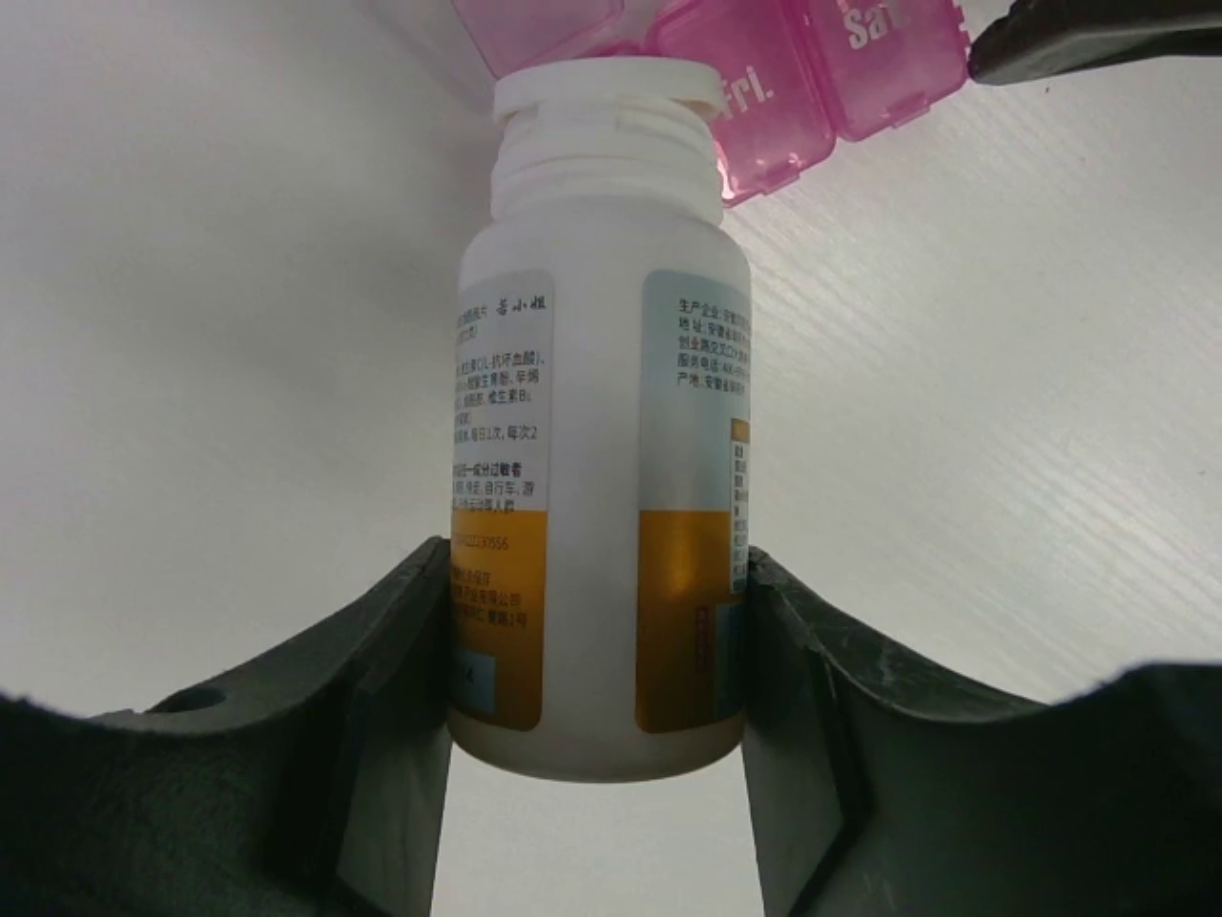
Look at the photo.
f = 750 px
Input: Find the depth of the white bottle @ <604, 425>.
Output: Around 0.106 meters.
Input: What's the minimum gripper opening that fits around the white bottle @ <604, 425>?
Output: Around 0.045 meters.
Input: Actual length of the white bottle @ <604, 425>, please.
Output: Around 0.105 meters.
